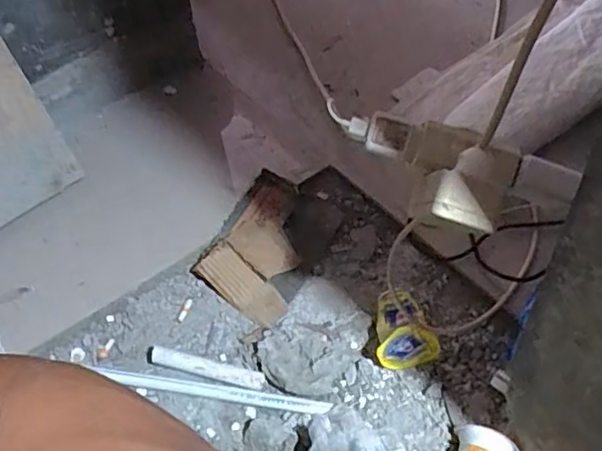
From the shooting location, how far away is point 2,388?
310 millimetres

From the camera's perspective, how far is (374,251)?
0.853 meters

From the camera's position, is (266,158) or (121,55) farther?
(121,55)

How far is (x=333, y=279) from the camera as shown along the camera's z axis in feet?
2.785

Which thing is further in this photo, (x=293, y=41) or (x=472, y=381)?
(x=293, y=41)

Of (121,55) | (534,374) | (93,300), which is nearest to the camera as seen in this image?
(534,374)

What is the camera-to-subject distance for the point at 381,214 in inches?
34.65

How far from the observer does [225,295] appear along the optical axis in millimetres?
831

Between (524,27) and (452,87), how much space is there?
220 mm

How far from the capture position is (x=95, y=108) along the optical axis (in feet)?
3.503

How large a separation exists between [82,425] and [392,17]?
1168mm

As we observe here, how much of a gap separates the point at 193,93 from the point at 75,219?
0.334 metres

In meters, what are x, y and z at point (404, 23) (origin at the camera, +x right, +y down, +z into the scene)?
(0.220, -0.431, 1.281)

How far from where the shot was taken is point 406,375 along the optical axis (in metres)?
0.746

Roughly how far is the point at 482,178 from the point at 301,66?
2.372 feet

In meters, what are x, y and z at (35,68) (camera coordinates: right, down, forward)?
(-0.440, -0.260, 0.994)

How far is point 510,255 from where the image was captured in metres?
0.792

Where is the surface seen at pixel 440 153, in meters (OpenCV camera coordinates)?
(0.128, -0.066, 0.549)

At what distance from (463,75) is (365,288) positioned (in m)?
0.437

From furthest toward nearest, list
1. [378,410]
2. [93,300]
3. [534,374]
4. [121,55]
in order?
1. [121,55]
2. [93,300]
3. [378,410]
4. [534,374]

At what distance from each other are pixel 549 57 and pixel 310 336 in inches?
22.80

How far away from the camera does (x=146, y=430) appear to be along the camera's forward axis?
28.2 cm
